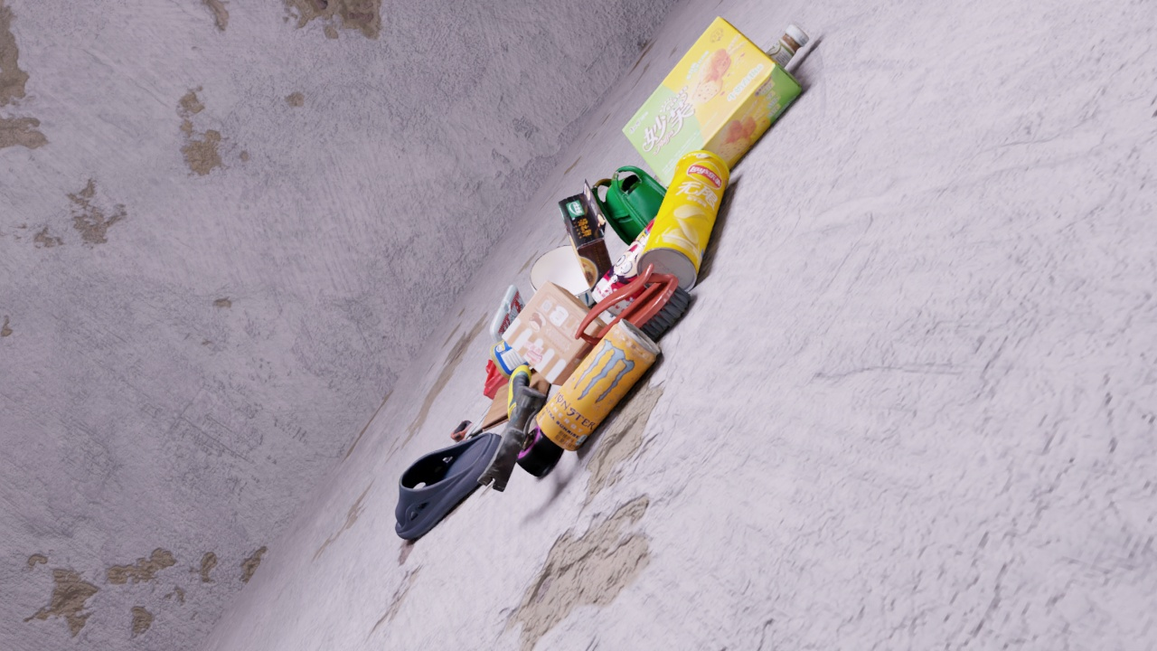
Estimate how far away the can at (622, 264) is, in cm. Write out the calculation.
Opposite edges: (654, 220), (591, 293)
Actual size ≈ 12.4 cm
Size in the image = √((654 - 591)² + (293 - 220)²) = 96 px
Focal length ≈ 830 px
Distance = focal length × actual size / size in the image = 830 × 12.4 / 96 = 107.2 cm
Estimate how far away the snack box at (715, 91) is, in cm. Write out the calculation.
Opposite edges: (797, 27), (660, 182)
Actual size ≈ 28.3 cm
Size in the image = √((797 - 660)² + (182 - 27)²) = 207 px
Distance = focal length × actual size / size in the image = 830 × 28.3 / 207 = 113.5 cm
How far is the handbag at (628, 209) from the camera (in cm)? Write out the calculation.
Opposite edges: (596, 182), (645, 227)
Actual size ≈ 9.4 cm
Size in the image = √((645 - 596)² + (227 - 182)²) = 67 px
Distance = focal length × actual size / size in the image = 830 × 9.4 / 67 = 116.4 cm
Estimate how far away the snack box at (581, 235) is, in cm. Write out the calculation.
Opposite edges: (569, 196), (601, 278)
Actual size ≈ 12.7 cm
Size in the image = √((601 - 569)² + (278 - 196)²) = 88 px
Distance = focal length × actual size / size in the image = 830 × 12.7 / 88 = 119.8 cm
